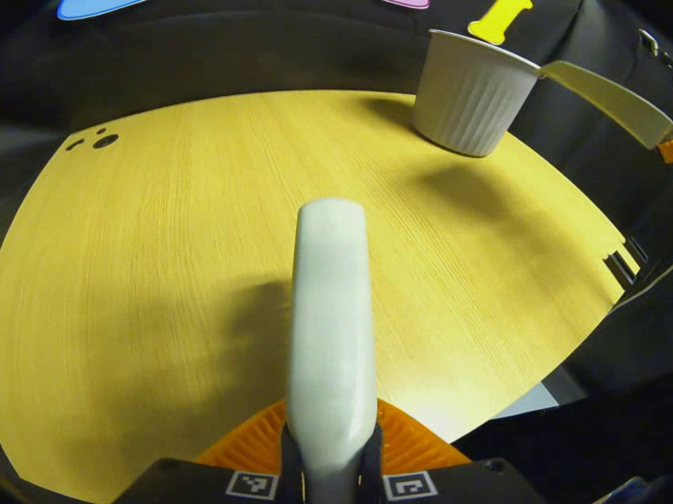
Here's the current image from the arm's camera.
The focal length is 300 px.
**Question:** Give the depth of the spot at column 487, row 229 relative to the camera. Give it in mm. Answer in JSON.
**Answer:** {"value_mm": 318}

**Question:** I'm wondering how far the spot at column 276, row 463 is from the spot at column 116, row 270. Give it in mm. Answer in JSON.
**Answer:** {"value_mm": 242}

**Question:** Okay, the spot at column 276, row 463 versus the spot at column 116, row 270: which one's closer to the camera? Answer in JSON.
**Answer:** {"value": "spot at column 276, row 463"}

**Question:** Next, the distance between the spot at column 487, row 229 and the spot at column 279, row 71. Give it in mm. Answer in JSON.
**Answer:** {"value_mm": 528}

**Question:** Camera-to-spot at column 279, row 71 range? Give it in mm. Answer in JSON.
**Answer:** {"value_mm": 499}

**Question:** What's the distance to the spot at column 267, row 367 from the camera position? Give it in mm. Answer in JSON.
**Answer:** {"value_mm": 189}

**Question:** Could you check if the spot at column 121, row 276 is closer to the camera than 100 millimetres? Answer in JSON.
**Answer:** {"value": false}

